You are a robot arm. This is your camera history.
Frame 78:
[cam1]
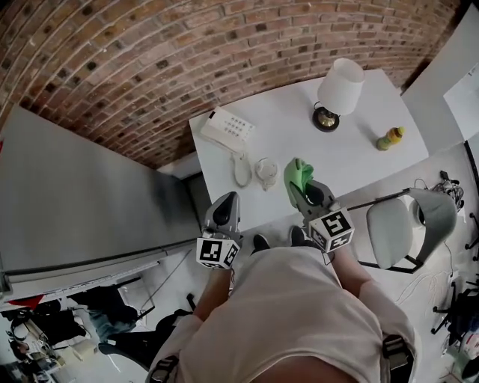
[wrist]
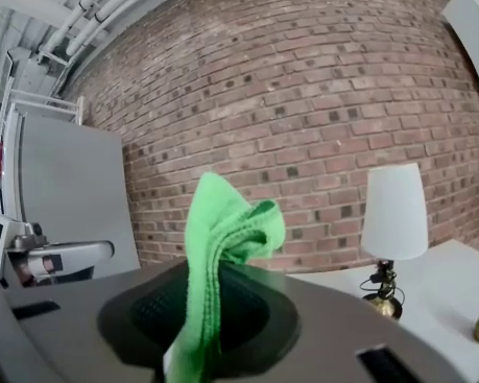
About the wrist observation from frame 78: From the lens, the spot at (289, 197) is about 606 mm away.
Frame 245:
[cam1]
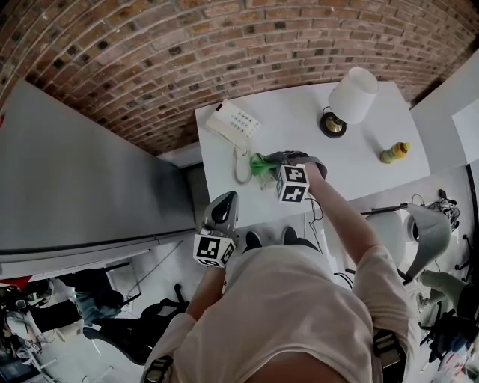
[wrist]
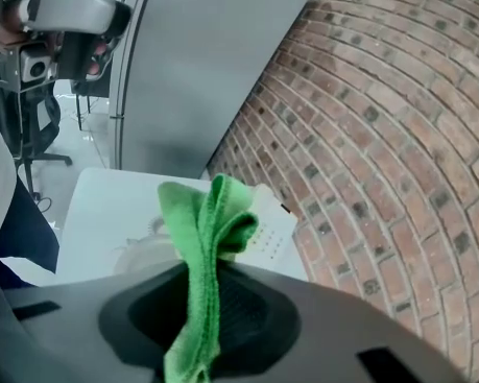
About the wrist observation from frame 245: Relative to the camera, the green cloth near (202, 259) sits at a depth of 95 mm.
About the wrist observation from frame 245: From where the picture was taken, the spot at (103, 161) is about 975 mm away.
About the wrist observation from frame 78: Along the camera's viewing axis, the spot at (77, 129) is 422 mm out.
